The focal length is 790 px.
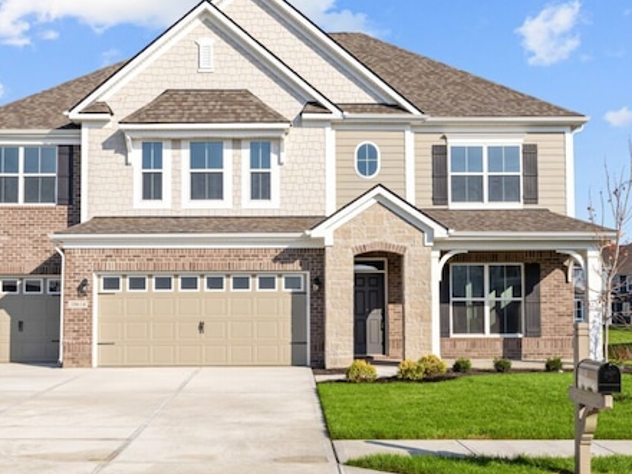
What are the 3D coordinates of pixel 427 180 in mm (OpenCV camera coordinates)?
(3196, -1631, 23048)

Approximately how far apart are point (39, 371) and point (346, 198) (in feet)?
30.9

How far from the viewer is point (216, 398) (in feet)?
48.1

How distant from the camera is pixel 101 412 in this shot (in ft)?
42.7

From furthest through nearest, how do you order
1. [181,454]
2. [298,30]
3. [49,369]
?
[298,30] → [49,369] → [181,454]

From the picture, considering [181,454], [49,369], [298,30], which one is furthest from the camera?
[298,30]

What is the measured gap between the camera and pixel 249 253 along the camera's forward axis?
20.6 meters

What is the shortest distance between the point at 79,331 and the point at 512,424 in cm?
1240

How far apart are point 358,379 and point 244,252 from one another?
524 centimetres

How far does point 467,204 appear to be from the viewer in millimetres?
23048

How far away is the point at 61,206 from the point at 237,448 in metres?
13.9

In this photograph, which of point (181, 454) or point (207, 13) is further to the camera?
point (207, 13)

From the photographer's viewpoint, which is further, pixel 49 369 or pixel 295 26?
pixel 295 26

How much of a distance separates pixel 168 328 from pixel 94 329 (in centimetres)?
193

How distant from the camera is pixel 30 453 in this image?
9698 millimetres

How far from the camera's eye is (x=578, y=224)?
21835 millimetres

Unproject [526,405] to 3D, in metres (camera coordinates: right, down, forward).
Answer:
(3.53, 2.84, 13.46)

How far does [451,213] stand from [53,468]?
15774 millimetres

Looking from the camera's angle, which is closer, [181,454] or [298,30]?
[181,454]

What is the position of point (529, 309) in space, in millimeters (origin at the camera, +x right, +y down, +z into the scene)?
(5962, 2035, 22498)

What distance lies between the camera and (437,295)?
20606mm

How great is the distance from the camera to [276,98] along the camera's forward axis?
882 inches

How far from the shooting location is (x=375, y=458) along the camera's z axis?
30.1 feet
